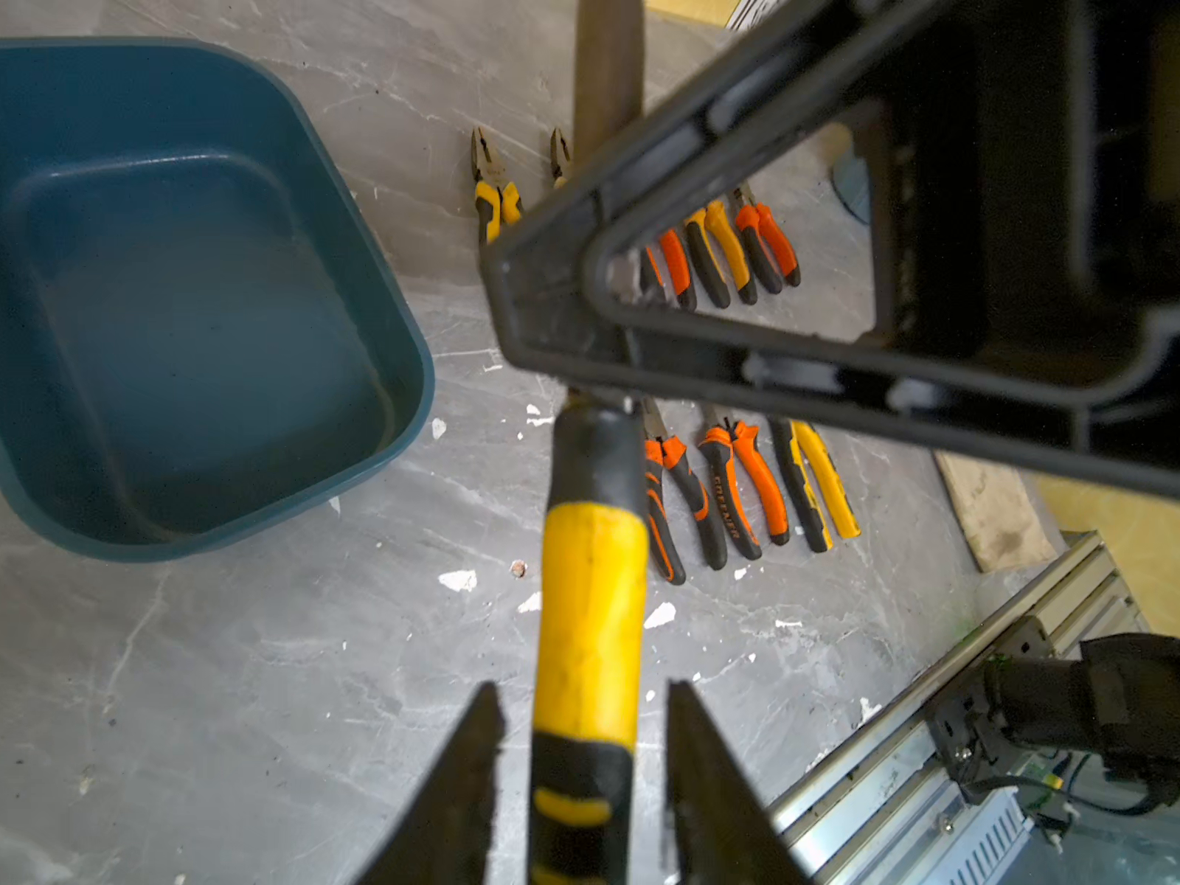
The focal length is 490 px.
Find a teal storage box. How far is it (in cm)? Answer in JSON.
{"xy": [348, 251], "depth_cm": 28.7}
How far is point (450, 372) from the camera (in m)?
0.332
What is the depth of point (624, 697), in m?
0.073
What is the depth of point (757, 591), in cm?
37.5
